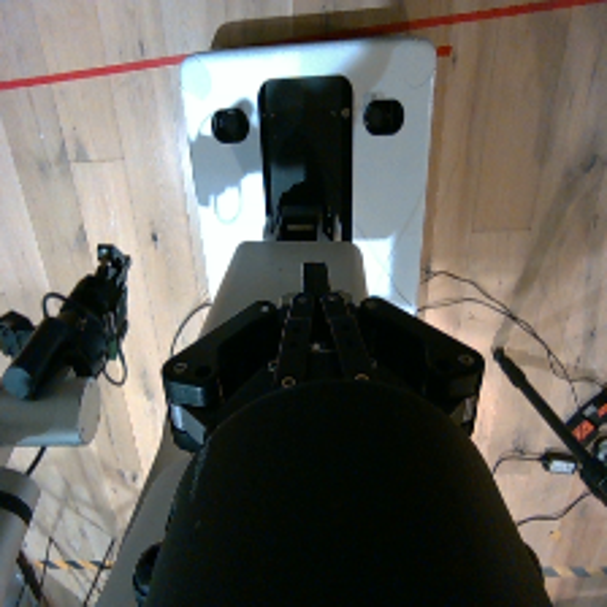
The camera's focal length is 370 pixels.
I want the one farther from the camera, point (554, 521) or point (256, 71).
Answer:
Point (554, 521).
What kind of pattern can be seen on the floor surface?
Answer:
The floor shows wood grain with visible plank seams and some dark knots.
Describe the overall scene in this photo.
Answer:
The camera looks down past a black robotic gripper toward a white base with rounded corners and a black part on it. Another black mechanical device is on the left, and cables and a dark pole are on the right. A red line runs across the floor near the top.
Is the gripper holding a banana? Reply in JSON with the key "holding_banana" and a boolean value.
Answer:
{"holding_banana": false}
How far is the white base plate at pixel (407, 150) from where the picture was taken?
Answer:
77.2 centimetres.
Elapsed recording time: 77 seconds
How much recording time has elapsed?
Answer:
77 seconds
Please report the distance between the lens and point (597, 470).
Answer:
86.8 centimetres.
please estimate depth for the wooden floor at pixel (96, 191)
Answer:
102.1 centimetres.
